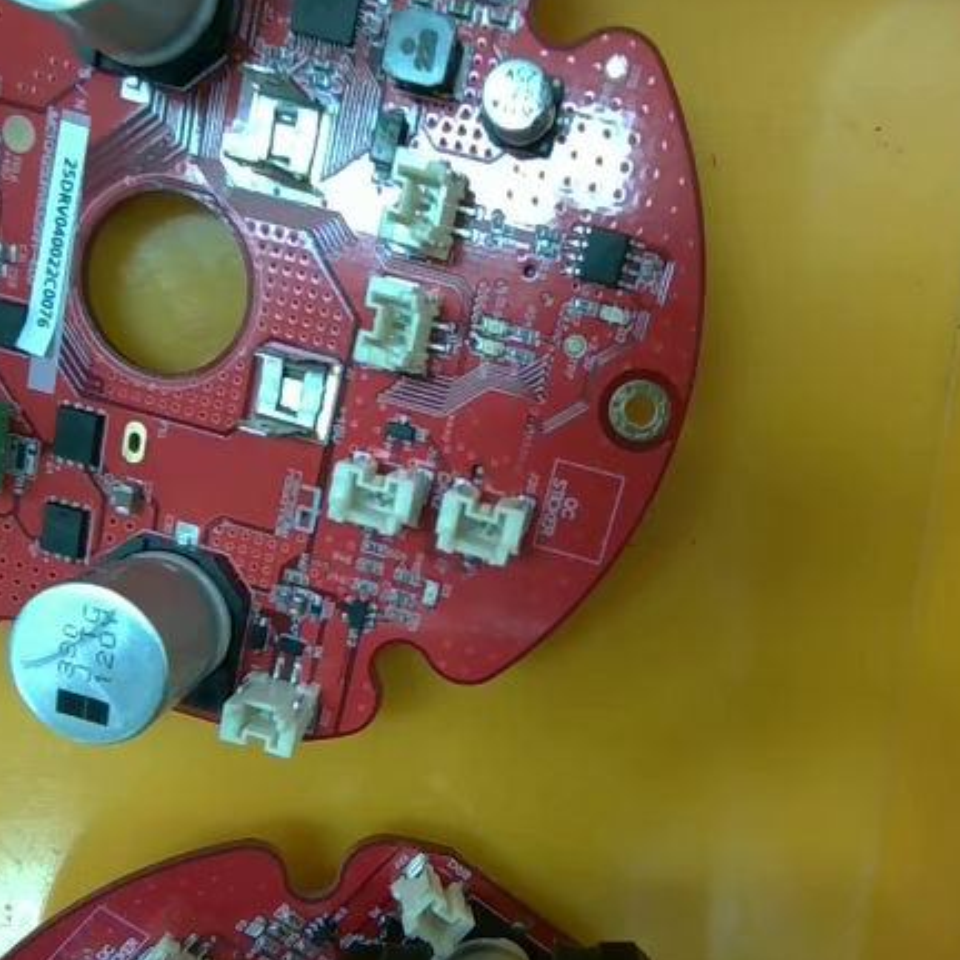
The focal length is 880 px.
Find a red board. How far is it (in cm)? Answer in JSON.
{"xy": [541, 414], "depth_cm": 8.7}
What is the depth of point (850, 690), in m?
0.111
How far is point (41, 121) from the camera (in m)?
0.086
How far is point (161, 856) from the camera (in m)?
0.114
